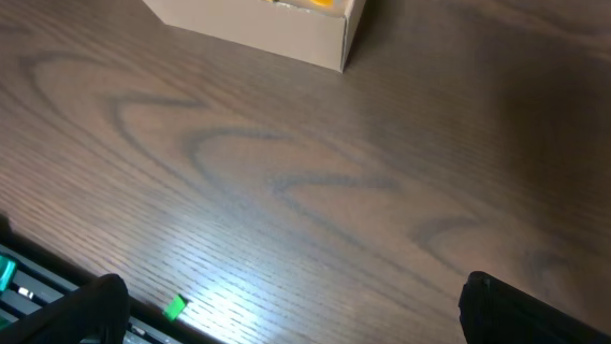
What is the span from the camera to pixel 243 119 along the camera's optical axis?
0.338m

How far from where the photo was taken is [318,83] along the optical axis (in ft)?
1.107

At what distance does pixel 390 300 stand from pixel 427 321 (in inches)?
1.45

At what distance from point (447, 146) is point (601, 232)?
0.481 ft

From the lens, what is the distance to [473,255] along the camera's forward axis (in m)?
0.314

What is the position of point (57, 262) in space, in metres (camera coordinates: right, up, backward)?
(-0.250, -0.092, -0.337)

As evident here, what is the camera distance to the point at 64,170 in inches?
13.60

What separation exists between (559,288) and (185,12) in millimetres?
407

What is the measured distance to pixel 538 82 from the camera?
1.064ft

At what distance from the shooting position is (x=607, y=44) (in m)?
0.324

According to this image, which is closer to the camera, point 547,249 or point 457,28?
point 547,249

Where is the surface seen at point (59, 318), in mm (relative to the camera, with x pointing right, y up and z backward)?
(-51, -30, -69)

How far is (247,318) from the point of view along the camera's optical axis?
0.321m

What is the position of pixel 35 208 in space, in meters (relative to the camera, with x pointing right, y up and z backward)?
(-0.278, -0.037, -0.344)

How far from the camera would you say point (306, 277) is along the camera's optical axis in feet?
1.052

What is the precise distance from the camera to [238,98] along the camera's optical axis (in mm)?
341

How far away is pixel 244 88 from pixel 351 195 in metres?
0.147

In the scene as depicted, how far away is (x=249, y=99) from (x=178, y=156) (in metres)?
0.090

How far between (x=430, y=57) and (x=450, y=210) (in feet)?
0.470
